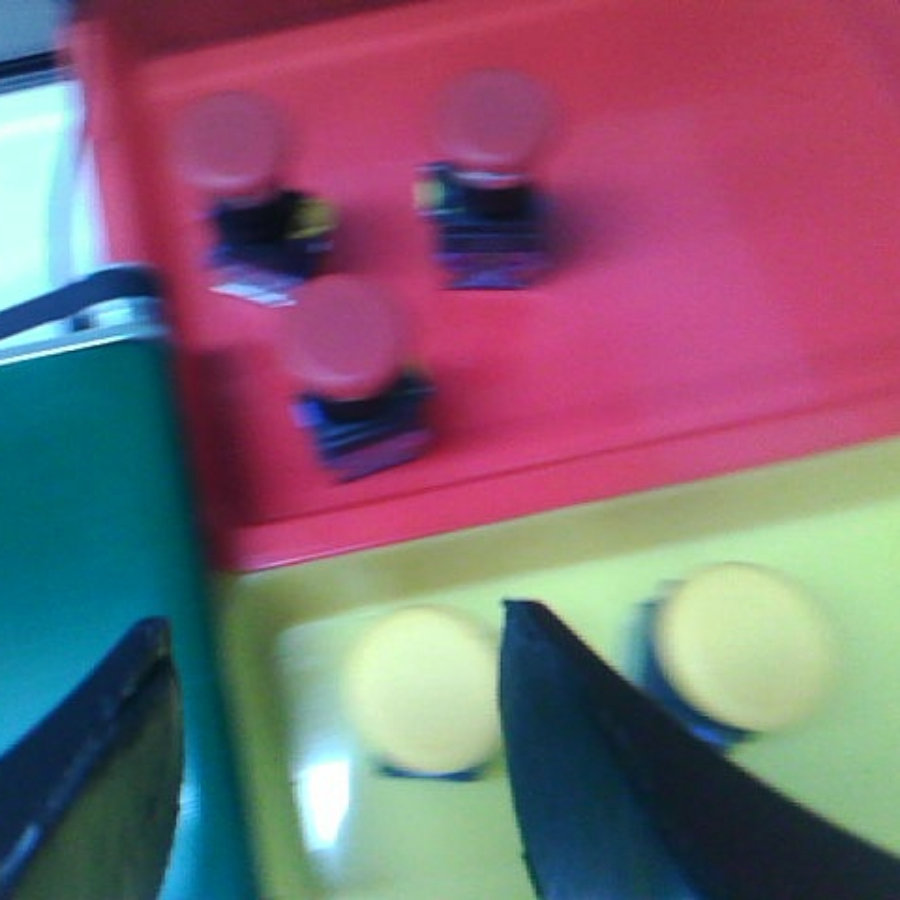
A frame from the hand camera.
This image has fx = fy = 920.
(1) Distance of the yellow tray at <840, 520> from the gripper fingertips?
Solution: 24.5 centimetres
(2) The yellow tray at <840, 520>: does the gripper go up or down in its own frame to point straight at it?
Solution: down
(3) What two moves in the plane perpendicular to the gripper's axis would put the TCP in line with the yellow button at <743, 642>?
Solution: right: 9.2 centimetres and down: 5.1 centimetres
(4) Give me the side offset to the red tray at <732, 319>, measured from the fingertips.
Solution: right: 13.8 centimetres
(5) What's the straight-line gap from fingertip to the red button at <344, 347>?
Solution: 14.2 centimetres
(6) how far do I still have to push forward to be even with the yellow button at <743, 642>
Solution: 8.6 centimetres
